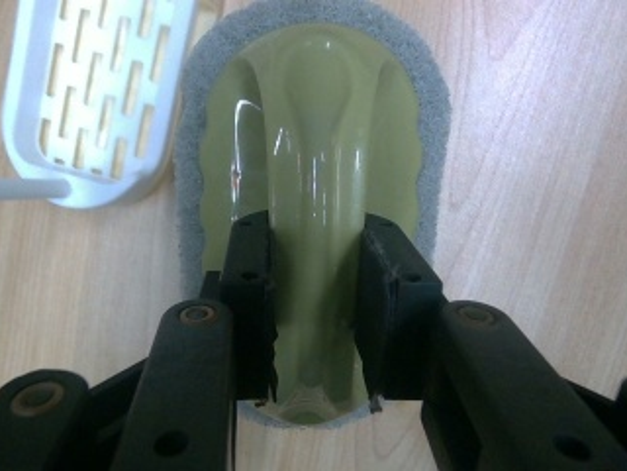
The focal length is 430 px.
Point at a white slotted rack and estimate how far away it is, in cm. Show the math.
Pixel: (96, 97)
Edges: (6, 84), (172, 110)
Apparent size = √((172 − 6)² + (110 − 84)²) = 168 px
Real size ≈ 7.1 cm
Distance = focal length × real size ÷ apparent size = 430 × 7.1 ÷ 168 = 18.2 cm
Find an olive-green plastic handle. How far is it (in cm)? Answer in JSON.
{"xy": [318, 148], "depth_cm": 9.1}
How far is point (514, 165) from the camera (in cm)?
17.0
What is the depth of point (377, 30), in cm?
11.2
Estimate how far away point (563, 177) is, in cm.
16.8
